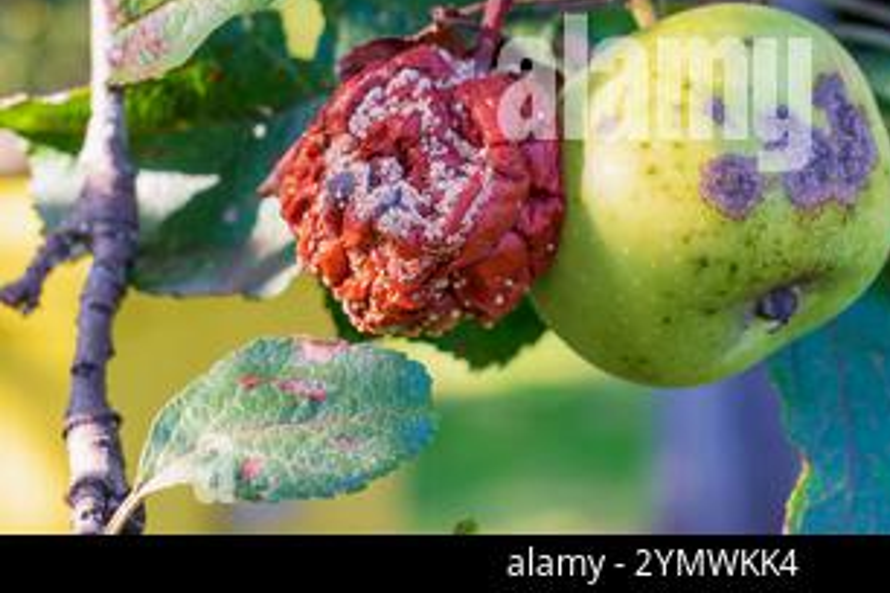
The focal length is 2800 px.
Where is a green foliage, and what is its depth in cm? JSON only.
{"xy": [289, 422], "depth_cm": 47.1}
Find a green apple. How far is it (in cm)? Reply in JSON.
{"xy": [716, 196], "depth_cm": 47.9}
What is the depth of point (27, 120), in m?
0.563
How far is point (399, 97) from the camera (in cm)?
48.4
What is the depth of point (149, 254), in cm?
55.5
